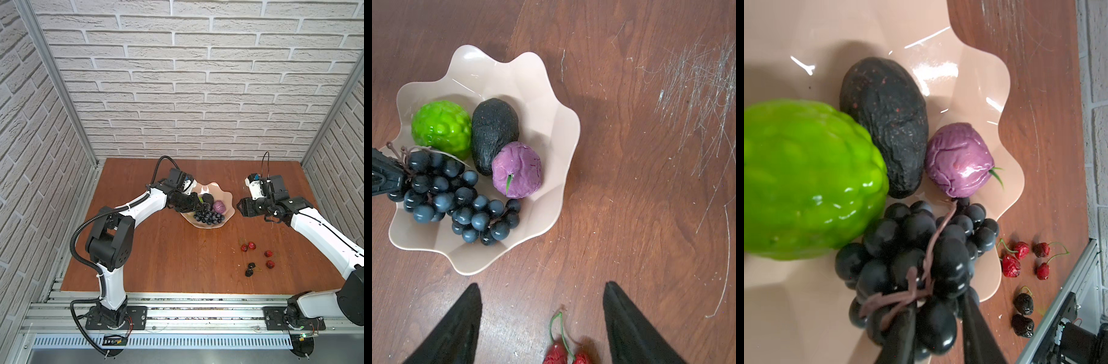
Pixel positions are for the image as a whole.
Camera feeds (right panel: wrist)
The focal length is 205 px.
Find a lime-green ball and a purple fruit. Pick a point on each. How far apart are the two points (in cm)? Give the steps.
Lime-green ball: at (789, 176), depth: about 8.1 cm
Purple fruit: at (957, 158), depth: about 15.5 cm
Offset in the image plane: about 7.4 cm
Depth offset = 15.5 - 8.1 = 7.4 cm
Straight-line distance = sqrt(offset in the image plane^2 + depth offset^2) = sqrt(7.4^2 + 7.4^2) = 10.5 cm
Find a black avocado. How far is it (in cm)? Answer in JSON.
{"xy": [887, 123], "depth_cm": 12.3}
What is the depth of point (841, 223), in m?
0.10
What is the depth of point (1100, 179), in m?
0.58
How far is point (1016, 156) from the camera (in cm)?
33.2
